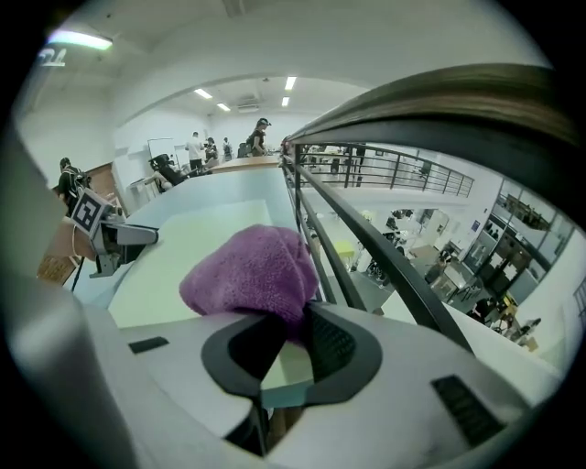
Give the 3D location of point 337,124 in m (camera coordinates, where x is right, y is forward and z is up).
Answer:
(0.096, 0.239, 0.223)

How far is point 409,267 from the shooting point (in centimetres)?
16.0

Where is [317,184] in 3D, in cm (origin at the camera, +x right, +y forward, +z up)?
(9.6, 49.7, 17.2)

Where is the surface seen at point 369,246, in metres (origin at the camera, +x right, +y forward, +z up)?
(0.139, 0.226, -0.030)

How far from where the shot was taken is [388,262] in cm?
17.9

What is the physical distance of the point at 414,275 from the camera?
147 millimetres

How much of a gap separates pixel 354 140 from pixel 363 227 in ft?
0.553

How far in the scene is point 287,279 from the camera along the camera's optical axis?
0.091 metres

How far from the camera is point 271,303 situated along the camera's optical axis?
83 mm

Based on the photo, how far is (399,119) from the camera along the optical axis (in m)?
0.106

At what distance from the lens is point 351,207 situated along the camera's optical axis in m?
0.327

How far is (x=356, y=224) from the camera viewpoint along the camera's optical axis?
262 millimetres

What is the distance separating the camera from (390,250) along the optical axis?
192 mm

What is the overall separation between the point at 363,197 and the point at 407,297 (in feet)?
9.818
